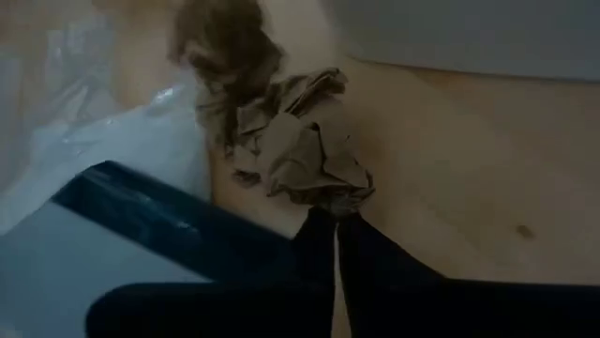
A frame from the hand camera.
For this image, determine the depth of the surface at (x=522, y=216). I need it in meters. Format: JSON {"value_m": 0.113}
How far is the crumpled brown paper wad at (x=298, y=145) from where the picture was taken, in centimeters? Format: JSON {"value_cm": 10.9}
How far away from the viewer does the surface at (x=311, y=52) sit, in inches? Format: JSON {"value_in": 7.3}
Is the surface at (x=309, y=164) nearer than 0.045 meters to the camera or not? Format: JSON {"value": false}
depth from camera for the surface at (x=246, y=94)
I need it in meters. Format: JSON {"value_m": 0.127}
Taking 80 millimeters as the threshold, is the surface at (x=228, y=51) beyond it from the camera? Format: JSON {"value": true}
